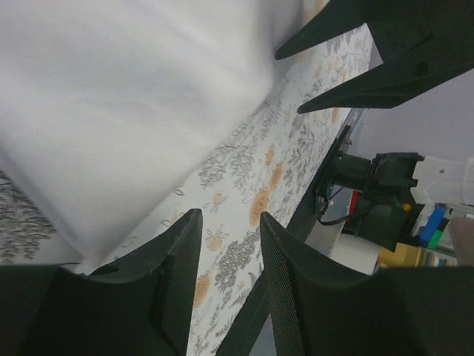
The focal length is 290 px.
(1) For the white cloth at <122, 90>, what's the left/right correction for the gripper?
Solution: 4.7 centimeters left
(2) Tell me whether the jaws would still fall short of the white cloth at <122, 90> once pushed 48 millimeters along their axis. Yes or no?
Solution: No
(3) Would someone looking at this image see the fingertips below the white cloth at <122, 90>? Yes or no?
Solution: Yes
